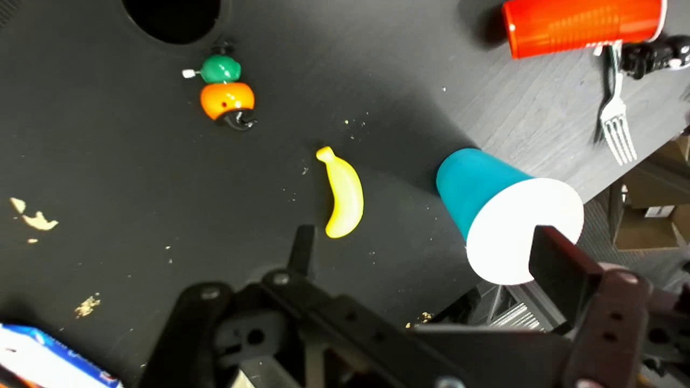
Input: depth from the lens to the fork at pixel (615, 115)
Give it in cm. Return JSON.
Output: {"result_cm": 41.9}
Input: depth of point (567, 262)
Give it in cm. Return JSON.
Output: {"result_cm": 13.3}
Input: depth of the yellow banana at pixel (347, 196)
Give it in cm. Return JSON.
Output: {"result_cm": 38.9}
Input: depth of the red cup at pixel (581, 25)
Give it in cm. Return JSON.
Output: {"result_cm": 31.0}
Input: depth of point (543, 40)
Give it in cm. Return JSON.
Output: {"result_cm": 32.5}
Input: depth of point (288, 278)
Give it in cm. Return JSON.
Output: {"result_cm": 11.5}
